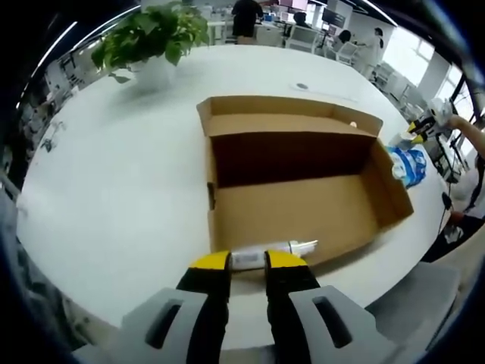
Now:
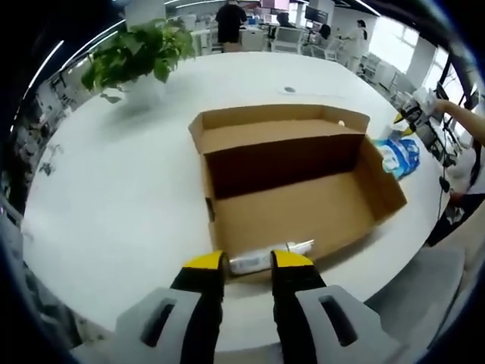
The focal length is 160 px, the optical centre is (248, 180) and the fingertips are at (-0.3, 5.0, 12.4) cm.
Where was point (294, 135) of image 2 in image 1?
[304, 128]
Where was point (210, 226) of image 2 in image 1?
[209, 214]
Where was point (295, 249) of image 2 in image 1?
[298, 249]
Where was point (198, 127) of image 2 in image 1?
[207, 109]
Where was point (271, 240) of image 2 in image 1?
[272, 237]
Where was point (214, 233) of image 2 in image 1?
[213, 223]
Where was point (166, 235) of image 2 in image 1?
[163, 220]
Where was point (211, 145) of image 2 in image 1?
[218, 128]
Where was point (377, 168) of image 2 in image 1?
[386, 173]
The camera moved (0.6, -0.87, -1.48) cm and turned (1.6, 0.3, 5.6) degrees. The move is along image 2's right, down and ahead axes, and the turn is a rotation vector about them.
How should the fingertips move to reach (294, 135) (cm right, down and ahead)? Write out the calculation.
Match in image 1: (304, 128)
Lens distortion: small
With the camera's turn undone = (304, 128) rotated by (-1.6, -0.3, -5.6) degrees = (297, 128)
Shift in y = 128 - 135 = -7 px, too small to triangulate
Depth ≈ 22.4 cm
Right of the camera ≈ 6.8 cm
Down from the camera ≈ -6.7 cm
From the fingertips = (right, down, depth) - fingertips = (6.8, -6.7, 22.4) - (-0.3, 5.0, 12.4) = (7.1, -11.7, 10.0) cm
Between the fingers? no
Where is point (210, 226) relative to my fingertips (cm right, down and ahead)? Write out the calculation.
Match in image 1: (209, 214)
Lens distortion: small
With the camera's turn undone = (209, 214) rotated by (-1.6, -0.3, -5.6) degrees = (212, 222)
Shift in y = 222 - 226 = -4 px, too small to triangulate
Depth ≈ 15.0 cm
Right of the camera ≈ -3.7 cm
Down from the camera ≈ 4.5 cm
From the fingertips = (right, down, depth) - fingertips = (-3.7, 4.5, 15.0) - (-0.3, 5.0, 12.4) = (-3.4, -0.5, 2.6) cm
Between the fingers? no
